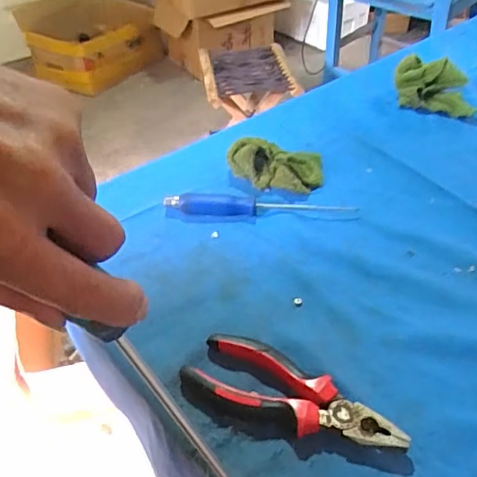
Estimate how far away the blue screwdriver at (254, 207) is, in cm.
53.7
